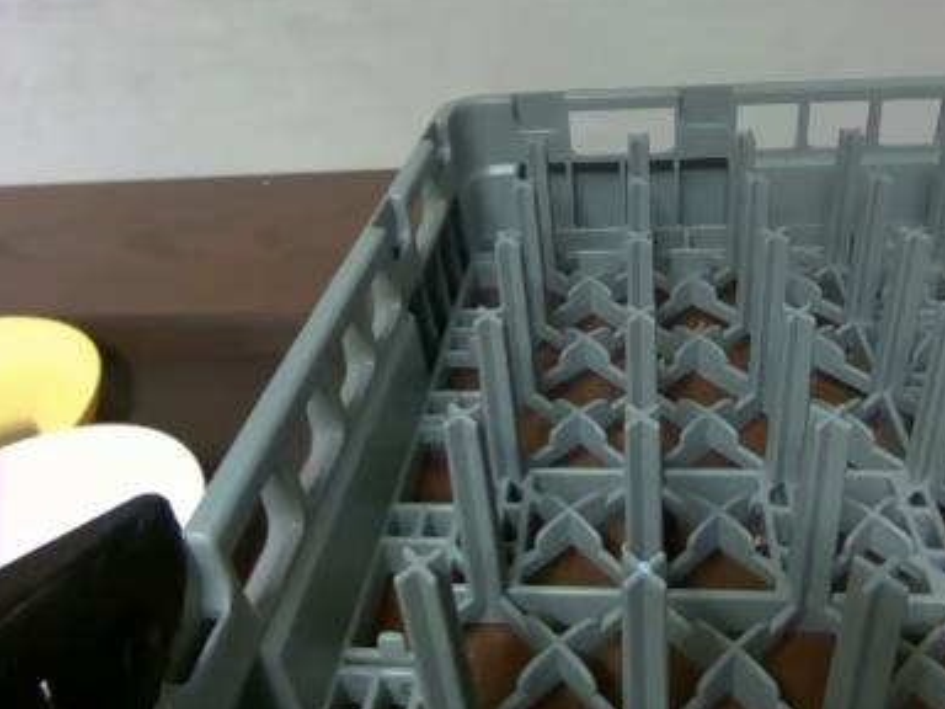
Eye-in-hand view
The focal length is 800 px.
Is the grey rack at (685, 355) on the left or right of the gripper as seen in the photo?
right
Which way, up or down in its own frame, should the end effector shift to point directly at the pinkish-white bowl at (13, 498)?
down
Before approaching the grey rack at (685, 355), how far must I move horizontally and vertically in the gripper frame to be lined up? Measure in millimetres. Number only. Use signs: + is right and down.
[57, 122]
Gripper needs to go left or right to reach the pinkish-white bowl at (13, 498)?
left
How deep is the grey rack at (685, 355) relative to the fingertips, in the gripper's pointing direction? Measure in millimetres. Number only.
255
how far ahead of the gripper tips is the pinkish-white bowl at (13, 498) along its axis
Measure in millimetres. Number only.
159
